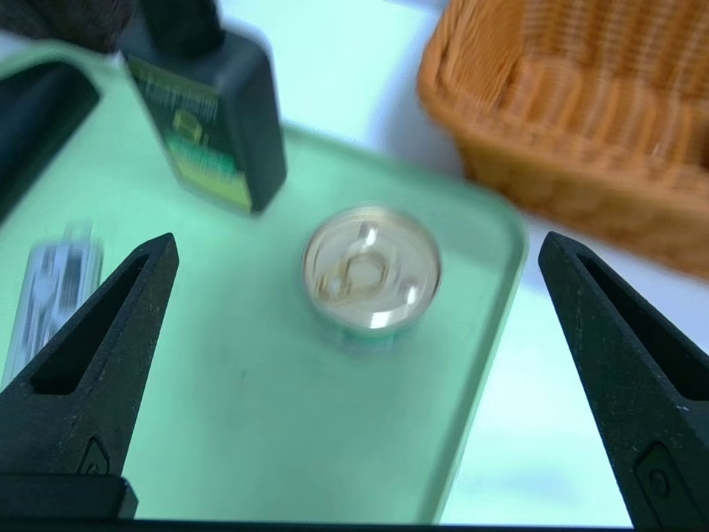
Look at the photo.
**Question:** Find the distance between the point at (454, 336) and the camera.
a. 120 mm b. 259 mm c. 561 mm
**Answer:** b

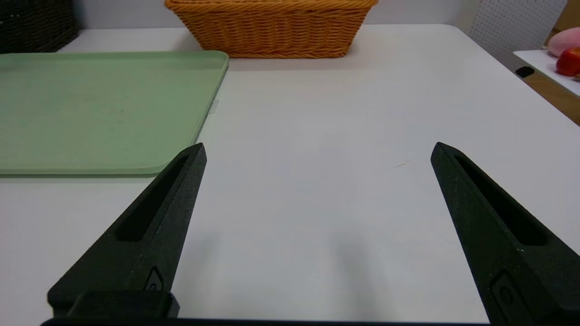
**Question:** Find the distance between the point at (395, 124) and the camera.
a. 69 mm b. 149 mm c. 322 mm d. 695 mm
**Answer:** c

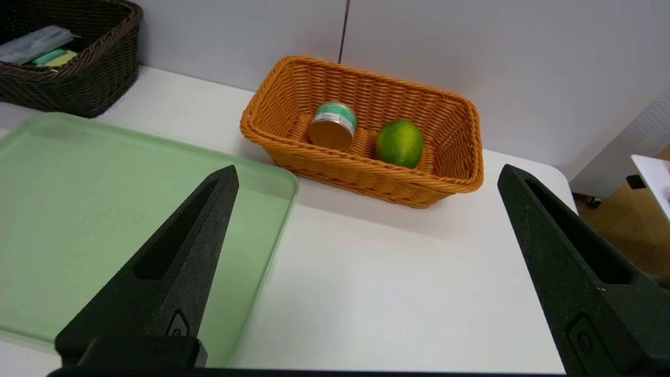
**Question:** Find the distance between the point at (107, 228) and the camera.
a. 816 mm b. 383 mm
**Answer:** b

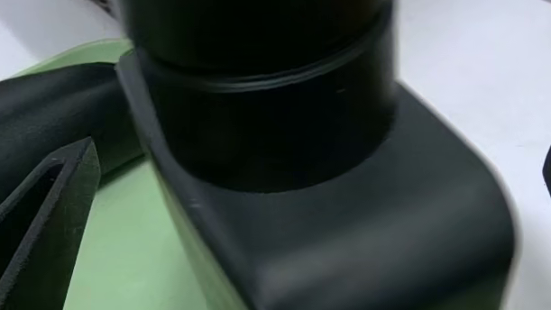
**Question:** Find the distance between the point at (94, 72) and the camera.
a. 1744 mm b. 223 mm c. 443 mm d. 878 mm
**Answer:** b

